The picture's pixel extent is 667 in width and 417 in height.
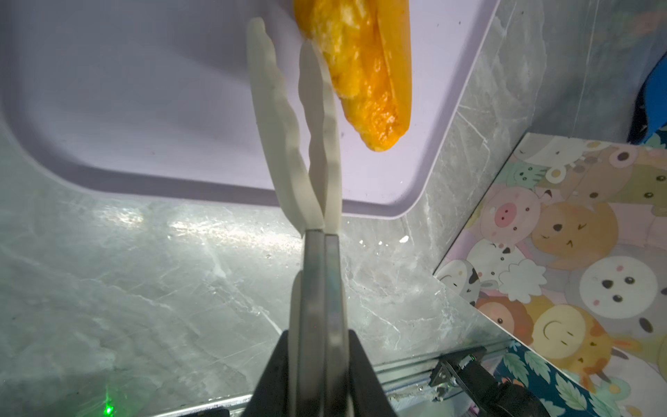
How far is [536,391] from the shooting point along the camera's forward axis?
2.061 feet

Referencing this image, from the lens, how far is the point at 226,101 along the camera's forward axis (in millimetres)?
130

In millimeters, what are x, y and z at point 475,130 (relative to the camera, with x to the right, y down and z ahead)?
(168, -81, 250)

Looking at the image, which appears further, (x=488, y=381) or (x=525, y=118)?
(x=488, y=381)

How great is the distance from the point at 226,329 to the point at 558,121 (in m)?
0.48

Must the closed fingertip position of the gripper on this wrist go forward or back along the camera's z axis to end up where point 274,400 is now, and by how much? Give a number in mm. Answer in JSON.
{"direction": "back", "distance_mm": 33}

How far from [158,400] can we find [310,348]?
217 millimetres

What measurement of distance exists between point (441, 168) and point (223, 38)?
224 millimetres

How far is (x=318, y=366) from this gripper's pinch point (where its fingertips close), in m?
0.03

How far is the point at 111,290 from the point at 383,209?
21.2 centimetres

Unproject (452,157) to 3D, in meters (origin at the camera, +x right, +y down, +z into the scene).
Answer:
(0.142, -0.054, 0.249)

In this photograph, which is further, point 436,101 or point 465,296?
point 465,296

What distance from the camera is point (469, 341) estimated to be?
507mm

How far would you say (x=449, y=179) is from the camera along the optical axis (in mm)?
261

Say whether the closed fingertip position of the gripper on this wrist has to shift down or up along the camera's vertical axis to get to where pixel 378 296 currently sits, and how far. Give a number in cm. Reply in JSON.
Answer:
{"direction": "down", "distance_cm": 4.7}

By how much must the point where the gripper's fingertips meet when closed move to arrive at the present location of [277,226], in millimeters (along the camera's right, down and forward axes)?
(-33, -40, 89)

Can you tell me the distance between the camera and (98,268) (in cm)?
13.9

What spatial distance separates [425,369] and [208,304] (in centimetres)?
45.1

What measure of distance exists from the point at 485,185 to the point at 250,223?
29.7 centimetres

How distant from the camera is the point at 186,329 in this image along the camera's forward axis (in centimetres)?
18.2

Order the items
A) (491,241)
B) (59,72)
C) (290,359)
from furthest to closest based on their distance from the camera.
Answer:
(491,241) > (59,72) > (290,359)

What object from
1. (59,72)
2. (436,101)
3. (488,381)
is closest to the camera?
(59,72)

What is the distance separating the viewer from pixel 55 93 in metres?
0.10

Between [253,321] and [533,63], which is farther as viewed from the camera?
[533,63]

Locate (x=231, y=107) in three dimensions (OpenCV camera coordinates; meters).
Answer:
(-0.050, -0.055, 0.133)

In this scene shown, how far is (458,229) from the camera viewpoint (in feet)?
1.02

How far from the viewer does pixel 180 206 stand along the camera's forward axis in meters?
0.15
